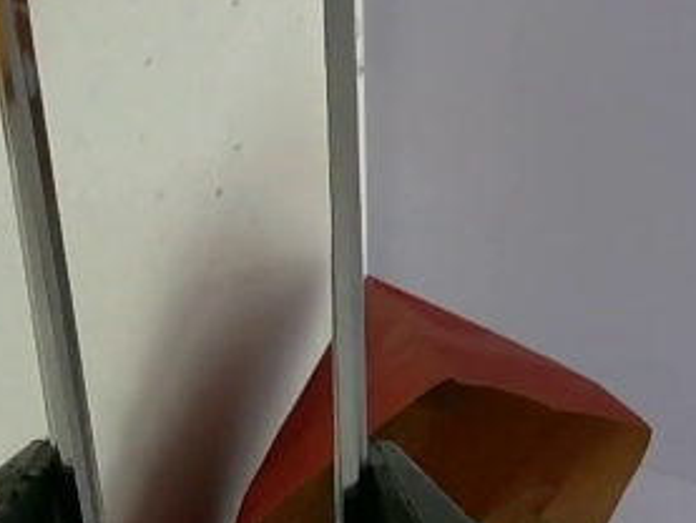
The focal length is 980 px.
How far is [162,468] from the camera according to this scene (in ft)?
1.906

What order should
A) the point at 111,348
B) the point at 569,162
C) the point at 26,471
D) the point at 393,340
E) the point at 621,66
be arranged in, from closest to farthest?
the point at 26,471 → the point at 111,348 → the point at 393,340 → the point at 621,66 → the point at 569,162

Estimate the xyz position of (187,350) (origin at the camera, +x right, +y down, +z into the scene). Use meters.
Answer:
(-0.094, 0.052, 0.561)

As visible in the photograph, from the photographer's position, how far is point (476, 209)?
0.830m

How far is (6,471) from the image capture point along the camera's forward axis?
0.118m

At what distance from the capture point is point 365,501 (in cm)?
12.9

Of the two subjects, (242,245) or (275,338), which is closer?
(242,245)

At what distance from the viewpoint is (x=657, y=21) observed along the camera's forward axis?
24.52 inches

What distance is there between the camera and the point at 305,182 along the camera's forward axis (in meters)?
0.672

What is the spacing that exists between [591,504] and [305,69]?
12.00 inches

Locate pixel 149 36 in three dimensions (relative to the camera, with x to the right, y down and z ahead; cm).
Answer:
(-8.5, -9.6, 41.5)

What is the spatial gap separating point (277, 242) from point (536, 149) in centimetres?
22.3

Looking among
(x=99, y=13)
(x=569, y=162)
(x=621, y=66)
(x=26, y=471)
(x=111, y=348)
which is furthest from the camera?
(x=569, y=162)

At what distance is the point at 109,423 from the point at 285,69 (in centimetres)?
22.8

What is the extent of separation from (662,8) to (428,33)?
0.160m

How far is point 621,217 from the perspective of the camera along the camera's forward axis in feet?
2.541

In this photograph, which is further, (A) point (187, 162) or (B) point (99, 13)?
(A) point (187, 162)

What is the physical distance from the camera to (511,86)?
0.711m

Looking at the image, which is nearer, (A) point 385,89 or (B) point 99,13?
(B) point 99,13

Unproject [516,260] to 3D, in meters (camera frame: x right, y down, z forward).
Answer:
(0.145, -0.001, 0.864)

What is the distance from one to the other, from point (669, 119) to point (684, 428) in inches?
16.07

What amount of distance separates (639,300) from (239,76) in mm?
466

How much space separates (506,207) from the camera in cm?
81.4
